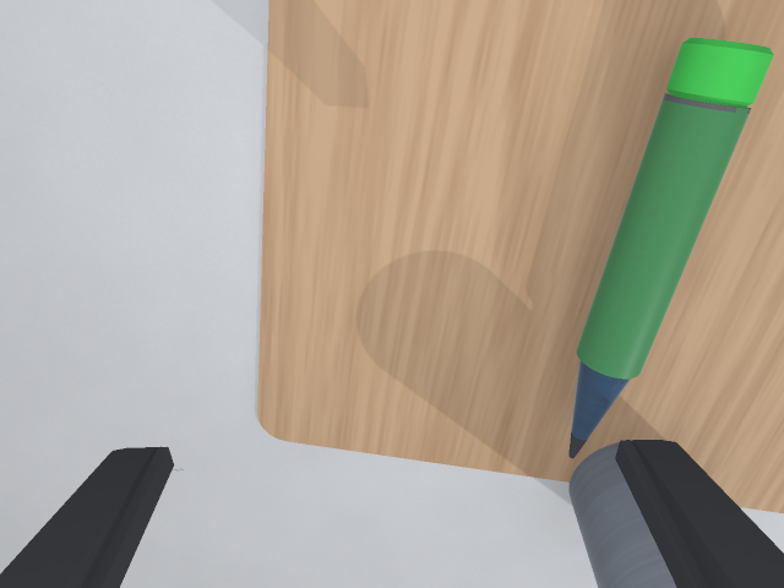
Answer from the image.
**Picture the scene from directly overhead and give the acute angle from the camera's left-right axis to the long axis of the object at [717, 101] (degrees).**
roughly 82 deg

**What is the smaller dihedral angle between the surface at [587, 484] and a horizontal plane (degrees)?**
roughly 90 deg

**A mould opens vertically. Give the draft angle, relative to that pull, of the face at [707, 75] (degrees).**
roughly 52 deg

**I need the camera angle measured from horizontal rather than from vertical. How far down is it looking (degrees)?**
roughly 63 deg

